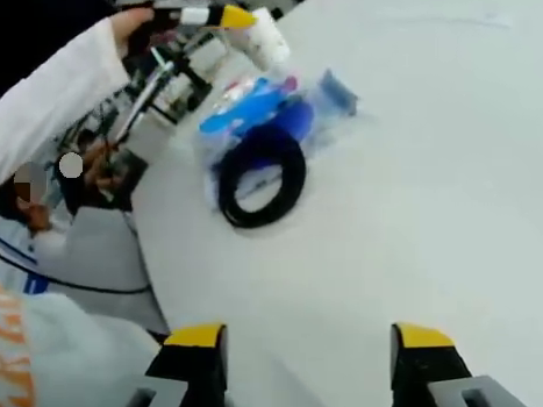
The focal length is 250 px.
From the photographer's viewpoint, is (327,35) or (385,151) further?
(327,35)

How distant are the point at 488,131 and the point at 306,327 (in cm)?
21.2

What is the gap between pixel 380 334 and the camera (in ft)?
0.418

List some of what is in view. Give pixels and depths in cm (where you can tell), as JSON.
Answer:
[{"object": "flat packet", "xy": [336, 93], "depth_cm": 23.7}, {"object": "paper cup", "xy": [264, 43]}, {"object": "blue tissue pack", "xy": [255, 107], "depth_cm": 26.6}, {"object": "black cable coil", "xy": [259, 175]}]

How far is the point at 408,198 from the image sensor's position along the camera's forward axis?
15.9cm

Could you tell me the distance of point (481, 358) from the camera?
78 millimetres

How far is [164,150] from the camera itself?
0.639m

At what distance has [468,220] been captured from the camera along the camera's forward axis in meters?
0.123

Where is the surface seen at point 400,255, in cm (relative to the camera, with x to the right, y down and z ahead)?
(8.5, 3.4, 14.5)

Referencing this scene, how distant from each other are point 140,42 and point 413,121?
340 millimetres

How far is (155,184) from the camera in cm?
54.2

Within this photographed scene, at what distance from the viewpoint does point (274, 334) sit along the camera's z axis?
0.571 feet

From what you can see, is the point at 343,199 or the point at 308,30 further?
the point at 308,30

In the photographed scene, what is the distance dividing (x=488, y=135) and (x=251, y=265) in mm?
238

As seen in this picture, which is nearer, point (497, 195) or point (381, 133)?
point (497, 195)

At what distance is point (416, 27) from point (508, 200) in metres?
0.306

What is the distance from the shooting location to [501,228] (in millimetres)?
104

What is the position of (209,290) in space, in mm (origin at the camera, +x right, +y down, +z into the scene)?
(-67, 91, 246)
